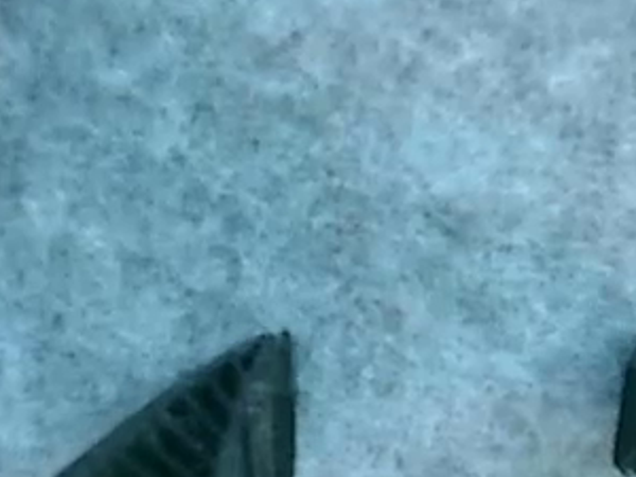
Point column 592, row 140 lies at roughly 114 millimetres from the camera.
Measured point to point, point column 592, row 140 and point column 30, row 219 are 68 millimetres apart.
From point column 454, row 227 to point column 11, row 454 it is 60 millimetres.
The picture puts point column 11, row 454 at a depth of 119 millimetres.
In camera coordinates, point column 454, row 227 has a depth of 116 millimetres.
